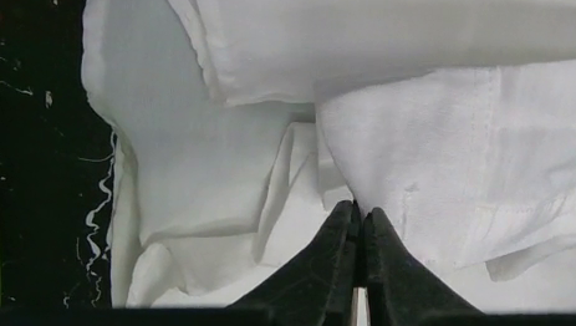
estimated depth of the spot at <164, 16>: 22 cm.
sensor-to-spot at <35, 25> distance: 23 cm.
measured depth of the spot at <74, 136>: 26 cm.
